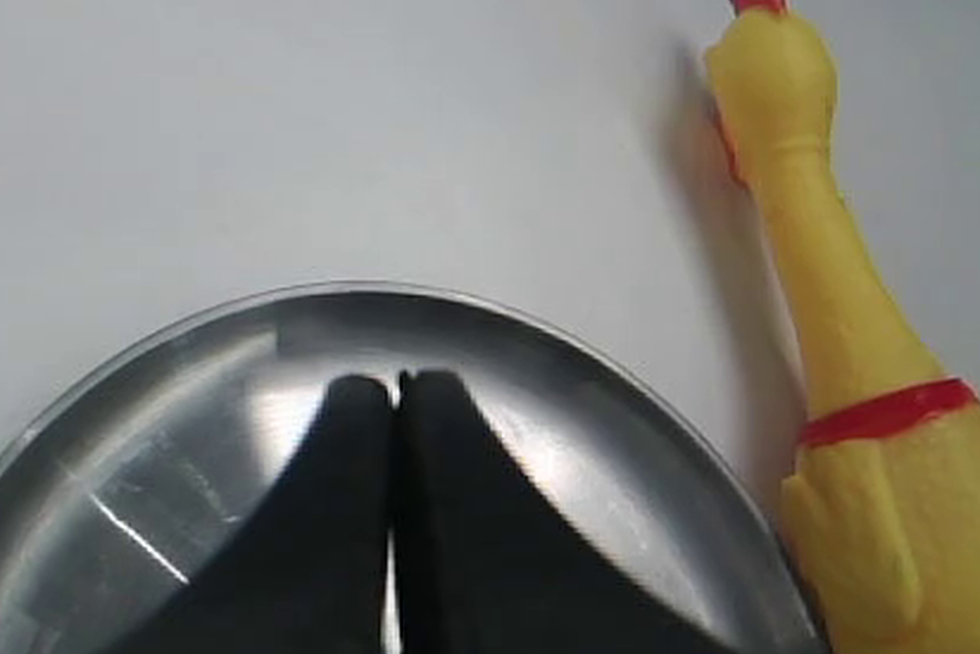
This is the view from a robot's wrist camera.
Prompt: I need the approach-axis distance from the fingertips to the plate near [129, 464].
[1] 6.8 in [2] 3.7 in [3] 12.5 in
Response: 1

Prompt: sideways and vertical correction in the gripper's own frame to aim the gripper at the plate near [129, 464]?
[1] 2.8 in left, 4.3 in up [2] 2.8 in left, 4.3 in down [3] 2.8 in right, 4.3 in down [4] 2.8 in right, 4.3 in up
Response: 2

